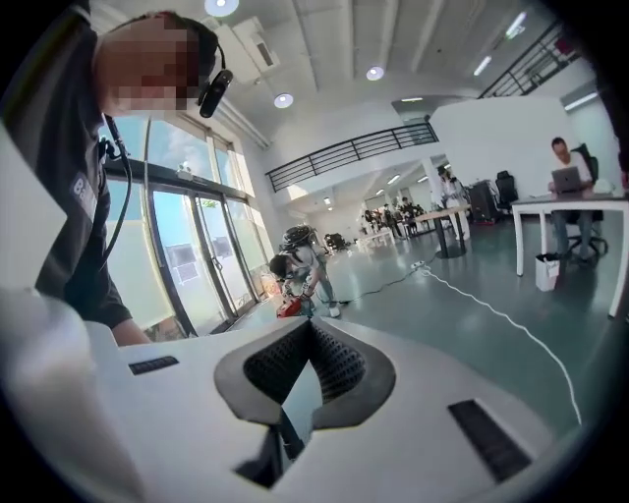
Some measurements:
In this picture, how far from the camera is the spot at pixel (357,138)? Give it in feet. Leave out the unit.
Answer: 14
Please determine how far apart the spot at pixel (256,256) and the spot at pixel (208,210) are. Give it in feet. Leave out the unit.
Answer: 5
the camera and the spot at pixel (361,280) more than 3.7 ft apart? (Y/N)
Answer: Y
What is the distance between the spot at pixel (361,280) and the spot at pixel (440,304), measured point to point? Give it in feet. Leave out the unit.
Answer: 5
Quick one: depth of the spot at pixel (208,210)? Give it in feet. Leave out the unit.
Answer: 8
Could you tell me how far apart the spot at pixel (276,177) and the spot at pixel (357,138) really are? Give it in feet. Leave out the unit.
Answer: 10
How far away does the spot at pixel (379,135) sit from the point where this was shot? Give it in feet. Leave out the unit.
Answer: 13
